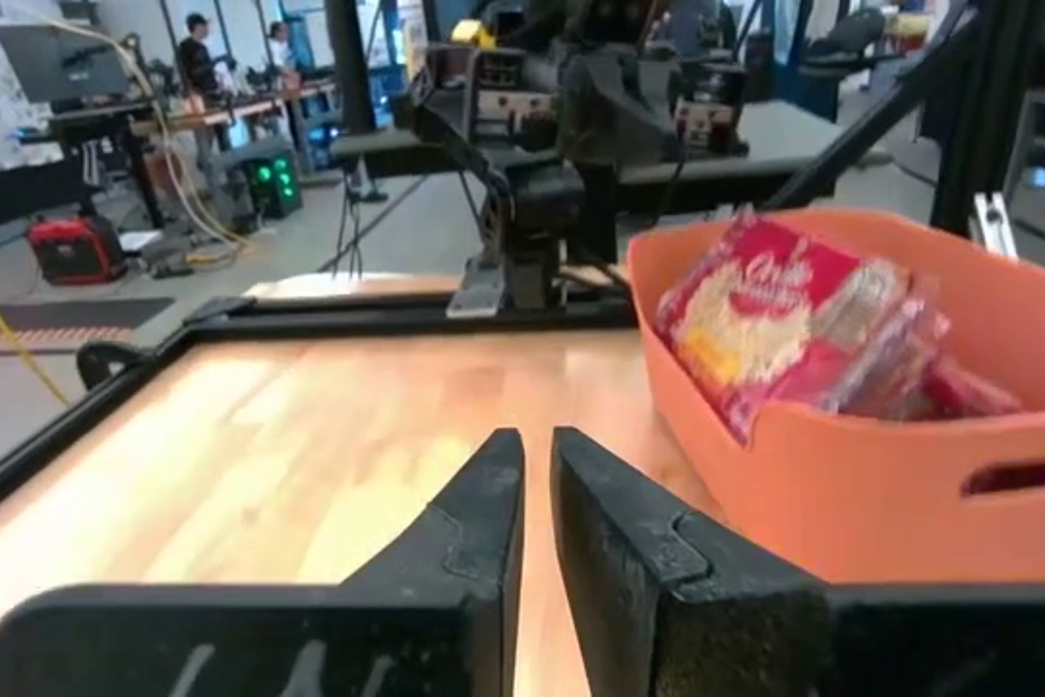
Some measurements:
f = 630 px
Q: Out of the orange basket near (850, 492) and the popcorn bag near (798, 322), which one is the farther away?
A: Between the orange basket near (850, 492) and the popcorn bag near (798, 322), the one lying at greater depth is the popcorn bag.
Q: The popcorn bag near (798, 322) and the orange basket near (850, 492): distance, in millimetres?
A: Straight-line distance, the popcorn bag near (798, 322) to the orange basket near (850, 492): 89 mm.
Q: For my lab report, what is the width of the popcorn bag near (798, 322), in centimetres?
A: The popcorn bag near (798, 322) is roughly 9.7 cm across.
